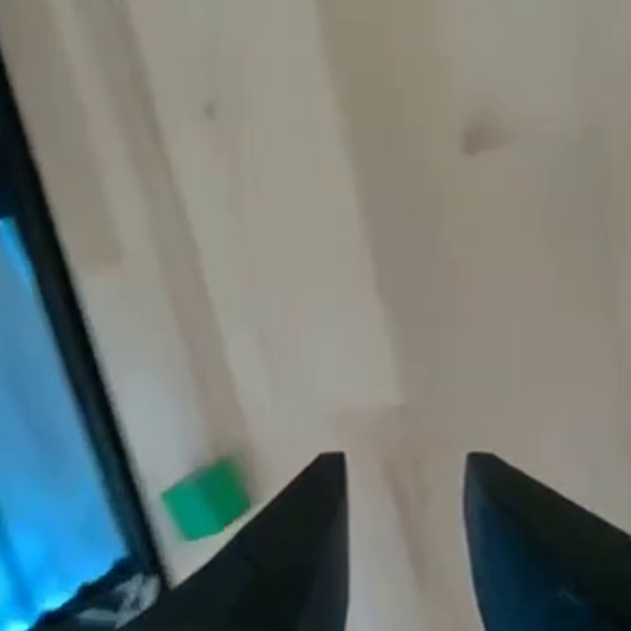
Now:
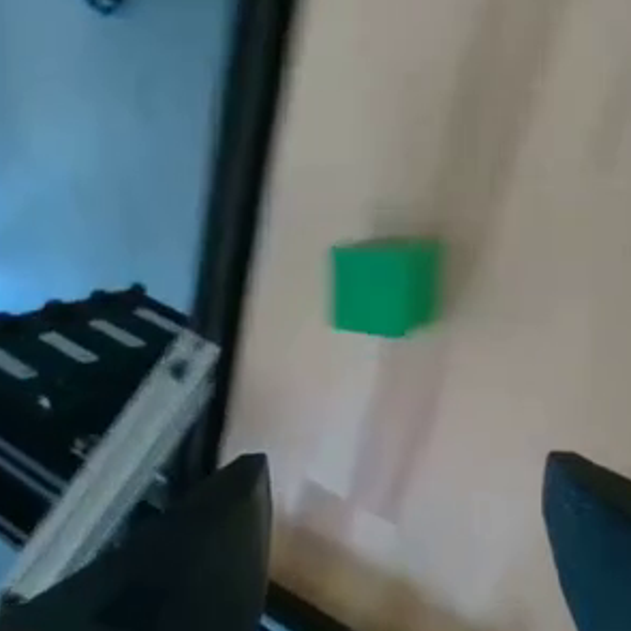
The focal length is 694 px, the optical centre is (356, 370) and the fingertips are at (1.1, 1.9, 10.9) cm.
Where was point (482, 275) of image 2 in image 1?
[257, 470]
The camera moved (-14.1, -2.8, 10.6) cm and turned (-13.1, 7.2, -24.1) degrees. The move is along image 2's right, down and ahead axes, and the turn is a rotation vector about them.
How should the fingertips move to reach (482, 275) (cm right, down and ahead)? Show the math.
Same point in image 1: (257, 470)
Lens distortion: small
With the camera's turn undone = (257, 470) rotated by (13.1, -7.2, 24.1) degrees = (168, 246)
Shift in x = 168 − 482 = -314 px
Pixels from centre = 168 − 356 = -188 px
Depth = (focal length × move right − pixels from centre × move ahead) ÷ shift = (694 × (-14.1) − (-188) × 10.6) ÷ (-314) = (-9785.4 − (-1992.8)) ÷ (-314) = -7792.6 ÷ (-314) = 24.8 cm
Right of the camera = (x − centre x) × depth ÷ focal length = (482 − 356) × 24.8 ÷ 694 = 4.5 cm
Down from the camera = (y − centre y) × depth ÷ focal length = (275 − 370) × 24.8 ÷ 694 = -3.4 cm
From the fingertips = (right, down, depth) − fingertips = (4.5, -3.4, 24.8) − (1.1, 1.9, 10.9) = (3.4, -5.3, 13.9) cm
Is that point where the fingertips would close? no
